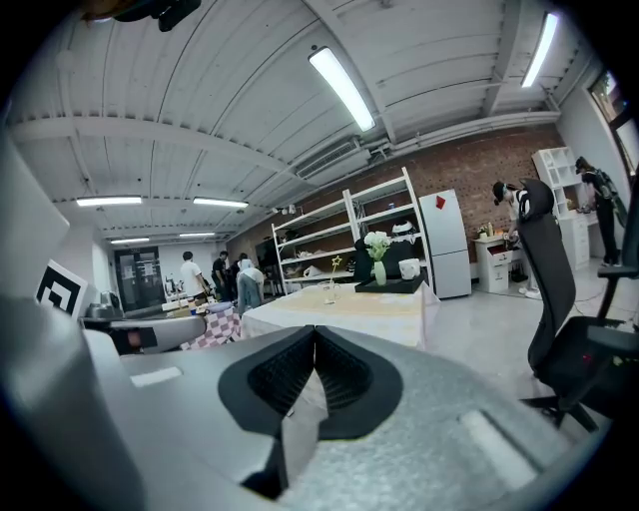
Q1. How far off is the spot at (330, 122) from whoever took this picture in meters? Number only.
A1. 1.83

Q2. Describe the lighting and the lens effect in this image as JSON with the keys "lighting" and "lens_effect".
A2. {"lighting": "bright overhead tube lights", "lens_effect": "wide-angle fisheye distortion with dark corners"}

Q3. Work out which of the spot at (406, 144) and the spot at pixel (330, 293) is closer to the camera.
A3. spot at pixel (330, 293)

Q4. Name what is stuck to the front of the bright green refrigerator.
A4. The refrigerator is actually white or light grey, and it has a red diamond-shaped piece stuck to its front.

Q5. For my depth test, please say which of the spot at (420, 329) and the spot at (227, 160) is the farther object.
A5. spot at (227, 160)

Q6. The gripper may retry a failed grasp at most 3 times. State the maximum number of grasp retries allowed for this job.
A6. A failed grasp may be retried at most 3 times.

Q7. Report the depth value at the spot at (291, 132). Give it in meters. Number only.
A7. 1.90

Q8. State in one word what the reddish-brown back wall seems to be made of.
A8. Brick

